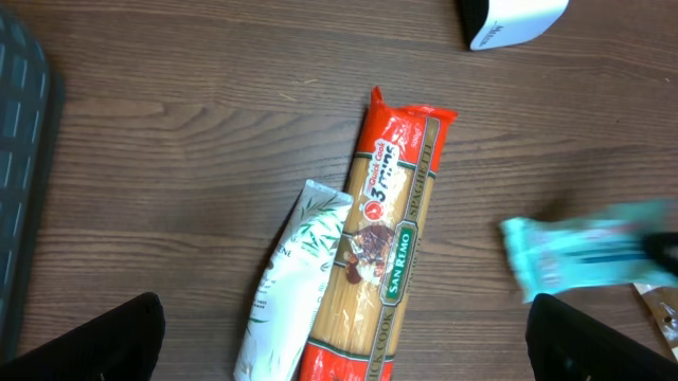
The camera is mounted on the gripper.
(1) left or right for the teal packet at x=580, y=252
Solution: right
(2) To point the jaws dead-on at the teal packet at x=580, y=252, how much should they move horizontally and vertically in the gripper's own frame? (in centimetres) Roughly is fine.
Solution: right: 22 and down: 12
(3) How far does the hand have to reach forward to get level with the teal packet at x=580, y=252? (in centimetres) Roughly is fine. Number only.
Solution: 19
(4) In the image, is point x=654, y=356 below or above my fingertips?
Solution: below
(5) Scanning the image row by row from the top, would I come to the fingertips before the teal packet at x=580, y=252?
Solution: no
